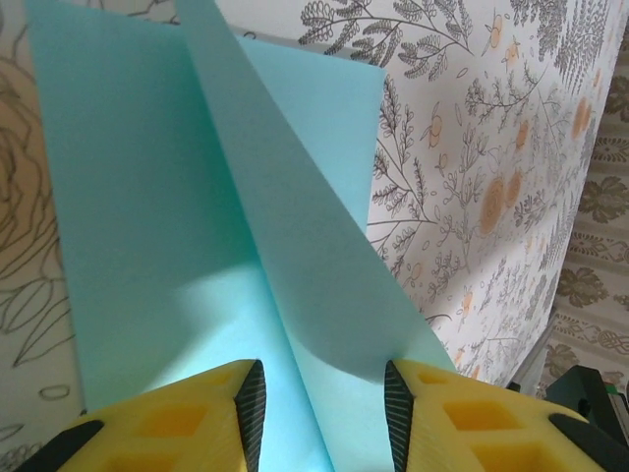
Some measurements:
Tell me the distance from the camera to the spot at pixel [136, 304]. Give it in cm. A rough figure will do. Don't use digits. Nine centimetres.
Estimate, in the real 3D scene, the distance from the spot at pixel [268, 348] to the spot at pixel [136, 304]. Give it in cm. A rough figure will do. Don't use digits. Five centimetres.
How much deeper does the spot at pixel [398, 18] sit in the image than the spot at pixel [250, 406] in cm? A rough figure will do. Don't use digits. Five centimetres.
How much farther away does the spot at pixel [426, 127] sit than the spot at pixel [130, 135] in cm? A rough figure will do. Don't use digits. Nine centimetres.
